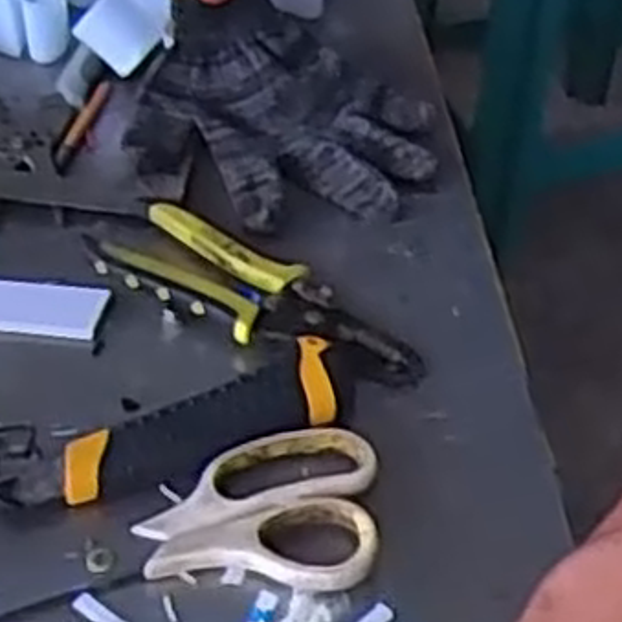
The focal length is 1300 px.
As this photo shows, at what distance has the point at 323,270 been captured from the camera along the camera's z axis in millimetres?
648

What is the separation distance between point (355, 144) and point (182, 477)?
25.6 cm

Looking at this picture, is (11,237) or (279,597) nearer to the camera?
(279,597)

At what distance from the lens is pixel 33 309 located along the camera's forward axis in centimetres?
62.6

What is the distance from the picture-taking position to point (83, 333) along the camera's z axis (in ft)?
2.034

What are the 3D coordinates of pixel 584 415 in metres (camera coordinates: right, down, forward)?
(0.342, 0.130, 1.672)

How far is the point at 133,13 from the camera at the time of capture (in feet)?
2.469

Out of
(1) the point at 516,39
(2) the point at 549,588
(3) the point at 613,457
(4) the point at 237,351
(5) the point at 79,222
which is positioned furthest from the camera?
(1) the point at 516,39

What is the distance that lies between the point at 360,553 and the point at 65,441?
0.140 meters

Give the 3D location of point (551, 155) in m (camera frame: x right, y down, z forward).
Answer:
(0.323, -0.210, 1.757)

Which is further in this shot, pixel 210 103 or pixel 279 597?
pixel 210 103

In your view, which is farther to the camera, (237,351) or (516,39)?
(516,39)

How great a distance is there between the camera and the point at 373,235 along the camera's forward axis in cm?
67.5

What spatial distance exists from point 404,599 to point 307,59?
0.334 metres

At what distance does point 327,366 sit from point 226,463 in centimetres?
7.4

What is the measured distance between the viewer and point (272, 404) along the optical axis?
0.573 metres

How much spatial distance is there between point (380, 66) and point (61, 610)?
0.386 m

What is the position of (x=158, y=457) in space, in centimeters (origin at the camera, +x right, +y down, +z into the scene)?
(-6.4, 6.2, 55.6)

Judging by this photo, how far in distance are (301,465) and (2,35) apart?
38.1cm

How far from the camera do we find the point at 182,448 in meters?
0.558

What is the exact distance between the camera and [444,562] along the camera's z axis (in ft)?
1.749

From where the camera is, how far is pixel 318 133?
0.733m

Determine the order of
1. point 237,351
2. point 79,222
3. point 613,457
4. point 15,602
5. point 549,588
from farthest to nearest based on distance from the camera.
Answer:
point 613,457
point 79,222
point 237,351
point 15,602
point 549,588
